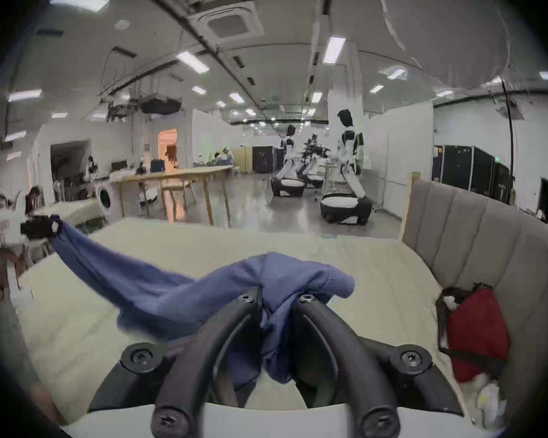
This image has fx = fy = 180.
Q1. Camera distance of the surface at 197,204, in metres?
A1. 3.313 m

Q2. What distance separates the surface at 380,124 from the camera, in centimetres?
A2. 245.2 cm

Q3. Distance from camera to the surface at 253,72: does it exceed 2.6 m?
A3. yes

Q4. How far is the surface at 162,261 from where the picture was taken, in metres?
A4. 0.632 m

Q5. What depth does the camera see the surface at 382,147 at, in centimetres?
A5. 254.0 cm

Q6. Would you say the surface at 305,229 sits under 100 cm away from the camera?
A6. no

